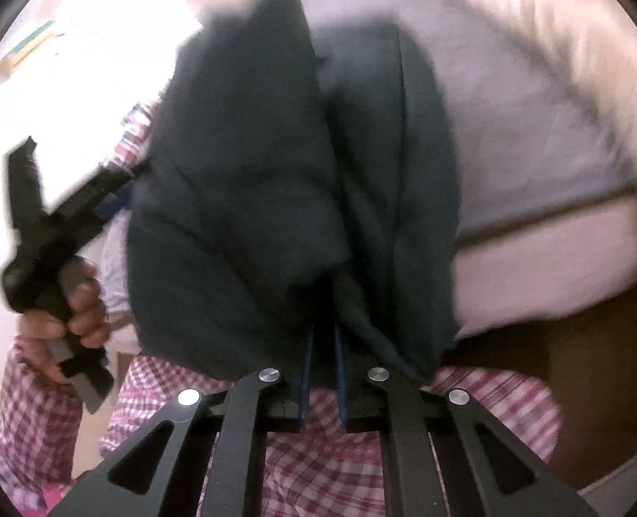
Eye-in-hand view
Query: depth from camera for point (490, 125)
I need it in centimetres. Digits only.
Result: 15.3
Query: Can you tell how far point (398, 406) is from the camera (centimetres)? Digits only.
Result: 6.1
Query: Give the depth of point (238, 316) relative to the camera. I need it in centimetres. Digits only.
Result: 12.7
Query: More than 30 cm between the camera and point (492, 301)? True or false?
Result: False
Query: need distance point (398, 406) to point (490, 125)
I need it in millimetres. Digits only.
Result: 208
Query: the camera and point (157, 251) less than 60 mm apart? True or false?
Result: False
